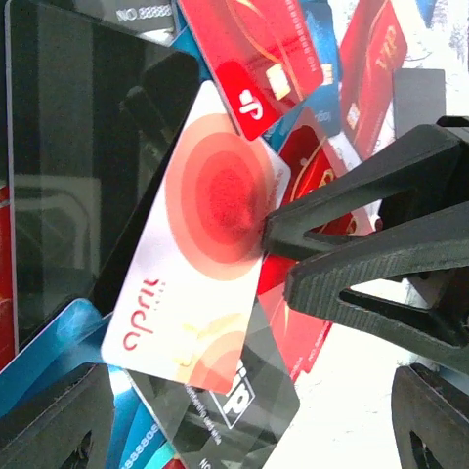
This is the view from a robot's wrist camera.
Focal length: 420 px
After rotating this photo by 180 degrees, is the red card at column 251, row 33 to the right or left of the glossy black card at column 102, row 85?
left
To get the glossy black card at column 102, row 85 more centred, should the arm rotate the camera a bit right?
no
